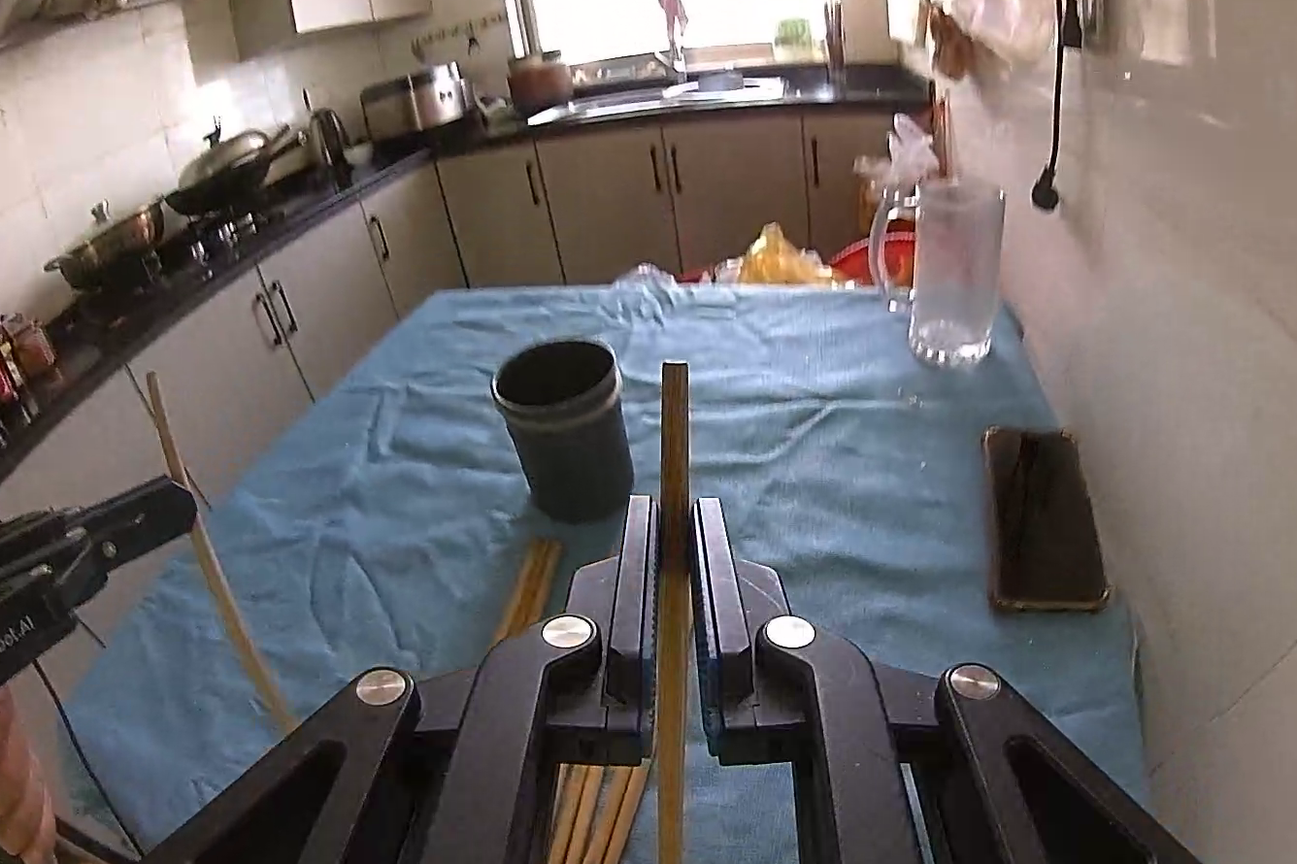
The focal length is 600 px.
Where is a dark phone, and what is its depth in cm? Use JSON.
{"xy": [1045, 519], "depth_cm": 31.9}
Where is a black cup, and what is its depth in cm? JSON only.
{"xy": [569, 438], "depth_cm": 35.8}
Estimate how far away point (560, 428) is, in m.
0.352
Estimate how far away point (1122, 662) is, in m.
0.227
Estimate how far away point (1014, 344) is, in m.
0.502
